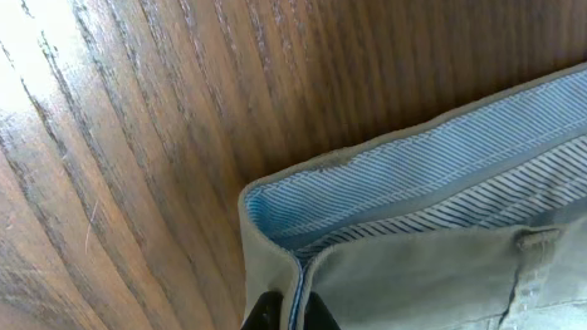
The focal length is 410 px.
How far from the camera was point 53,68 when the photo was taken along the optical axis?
77 mm

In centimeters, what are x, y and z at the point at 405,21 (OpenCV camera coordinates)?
(2.5, -3.2, 9.0)

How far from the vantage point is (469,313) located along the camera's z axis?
12.7cm

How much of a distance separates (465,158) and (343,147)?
3.3 cm

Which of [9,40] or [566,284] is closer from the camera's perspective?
[9,40]

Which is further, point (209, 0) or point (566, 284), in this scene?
point (566, 284)

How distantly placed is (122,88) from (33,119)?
0.72 inches

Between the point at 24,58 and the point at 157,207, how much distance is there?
0.131 ft

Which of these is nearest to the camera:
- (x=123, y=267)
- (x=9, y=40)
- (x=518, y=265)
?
(x=9, y=40)

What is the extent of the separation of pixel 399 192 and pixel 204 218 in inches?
1.94

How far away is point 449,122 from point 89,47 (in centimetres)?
8.0

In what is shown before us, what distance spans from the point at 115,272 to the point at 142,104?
0.043 m

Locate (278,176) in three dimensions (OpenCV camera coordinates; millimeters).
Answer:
(-4, 3, 96)

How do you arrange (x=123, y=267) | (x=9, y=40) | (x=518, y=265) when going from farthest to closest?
(x=518, y=265), (x=123, y=267), (x=9, y=40)

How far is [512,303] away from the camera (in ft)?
0.424

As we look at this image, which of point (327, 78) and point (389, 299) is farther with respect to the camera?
point (389, 299)

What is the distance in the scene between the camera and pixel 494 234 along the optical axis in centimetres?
11.7

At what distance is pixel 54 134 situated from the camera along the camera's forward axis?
0.269ft

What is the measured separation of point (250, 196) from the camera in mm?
96

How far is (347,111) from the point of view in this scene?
0.095 metres

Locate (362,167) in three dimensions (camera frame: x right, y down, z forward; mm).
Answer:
(17, 1, 98)

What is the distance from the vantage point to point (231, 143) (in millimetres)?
92

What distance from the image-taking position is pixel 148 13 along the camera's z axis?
0.077 m
